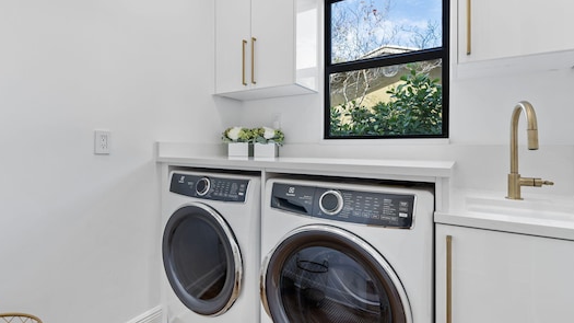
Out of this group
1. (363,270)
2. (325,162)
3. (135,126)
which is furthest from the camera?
(135,126)

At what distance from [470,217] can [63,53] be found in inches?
69.6

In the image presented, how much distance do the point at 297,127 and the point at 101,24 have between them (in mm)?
1309

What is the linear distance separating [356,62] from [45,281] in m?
2.07

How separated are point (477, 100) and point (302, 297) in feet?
4.38

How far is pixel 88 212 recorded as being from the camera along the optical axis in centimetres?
146

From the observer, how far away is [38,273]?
129 cm

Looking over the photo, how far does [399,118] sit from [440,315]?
121 centimetres

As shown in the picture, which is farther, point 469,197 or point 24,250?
point 469,197

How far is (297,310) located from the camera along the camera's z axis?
4.26 ft

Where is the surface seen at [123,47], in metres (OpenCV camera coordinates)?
(-0.88, -0.61, 1.60)

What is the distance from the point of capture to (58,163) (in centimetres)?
134

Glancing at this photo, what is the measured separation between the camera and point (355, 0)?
2.10 m

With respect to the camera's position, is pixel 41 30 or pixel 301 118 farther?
pixel 301 118

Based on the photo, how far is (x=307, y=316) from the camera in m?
1.29

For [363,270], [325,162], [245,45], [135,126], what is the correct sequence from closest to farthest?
[363,270] → [325,162] → [135,126] → [245,45]

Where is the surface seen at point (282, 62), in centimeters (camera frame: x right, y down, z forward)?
(-3, -59, 187)

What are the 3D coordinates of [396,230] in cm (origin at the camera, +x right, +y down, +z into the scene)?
(36, 23, 107)

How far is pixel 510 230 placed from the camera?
0.97m

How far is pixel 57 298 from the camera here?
1.35 m

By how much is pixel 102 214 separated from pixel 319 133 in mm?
1395

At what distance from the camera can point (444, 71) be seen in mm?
1808

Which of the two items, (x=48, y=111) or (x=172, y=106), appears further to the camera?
(x=172, y=106)
